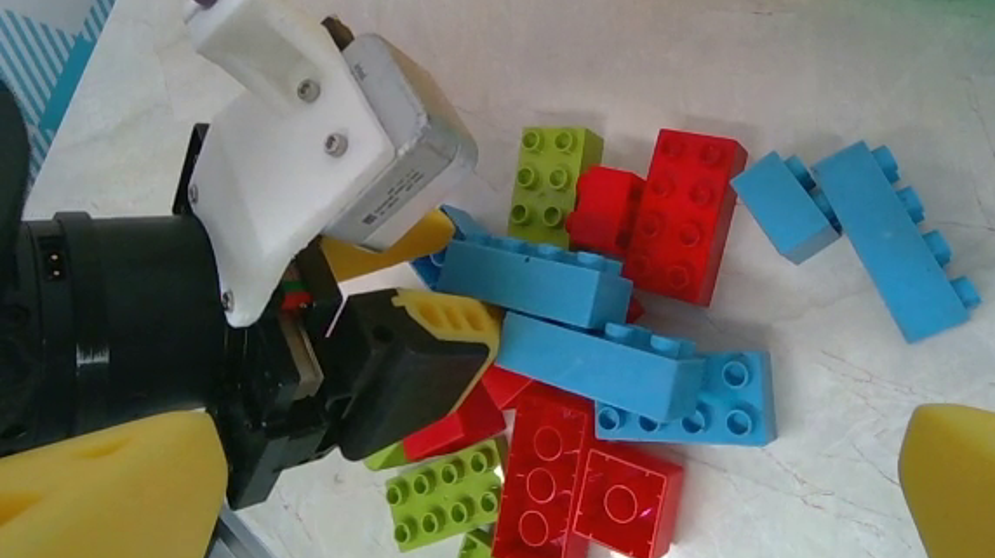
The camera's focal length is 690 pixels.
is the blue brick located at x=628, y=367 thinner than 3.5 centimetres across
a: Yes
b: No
a

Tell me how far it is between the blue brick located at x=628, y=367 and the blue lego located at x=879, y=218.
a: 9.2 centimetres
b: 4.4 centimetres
a

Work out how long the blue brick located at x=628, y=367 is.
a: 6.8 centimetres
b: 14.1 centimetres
a

